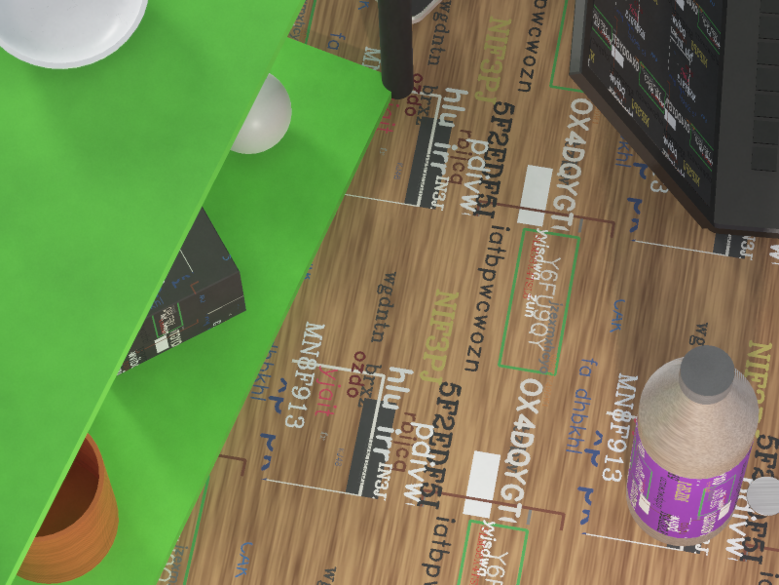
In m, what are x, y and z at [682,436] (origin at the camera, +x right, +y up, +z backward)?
(0.163, -0.080, -1.619)

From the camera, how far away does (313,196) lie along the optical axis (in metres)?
1.847

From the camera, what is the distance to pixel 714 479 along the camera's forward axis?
1652 millimetres

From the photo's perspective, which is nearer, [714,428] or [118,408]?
[714,428]

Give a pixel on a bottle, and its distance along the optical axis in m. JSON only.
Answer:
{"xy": [690, 448], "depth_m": 1.622}

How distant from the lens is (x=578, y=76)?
5.457 feet

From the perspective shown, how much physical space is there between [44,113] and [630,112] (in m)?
0.373

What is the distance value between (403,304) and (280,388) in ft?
0.311

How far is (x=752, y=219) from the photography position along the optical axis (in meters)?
1.831

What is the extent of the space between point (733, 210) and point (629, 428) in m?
0.159

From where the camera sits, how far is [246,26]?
5.112 ft

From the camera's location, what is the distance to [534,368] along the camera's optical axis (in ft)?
5.927

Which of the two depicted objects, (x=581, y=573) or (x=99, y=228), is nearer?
(x=99, y=228)

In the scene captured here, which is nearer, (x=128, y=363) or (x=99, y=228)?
(x=99, y=228)

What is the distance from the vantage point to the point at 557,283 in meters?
1.829

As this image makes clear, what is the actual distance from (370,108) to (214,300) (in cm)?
18.1

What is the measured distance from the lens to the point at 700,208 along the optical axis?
1.812 metres

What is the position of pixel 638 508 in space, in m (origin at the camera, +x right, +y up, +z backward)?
(0.149, -0.130, -1.741)
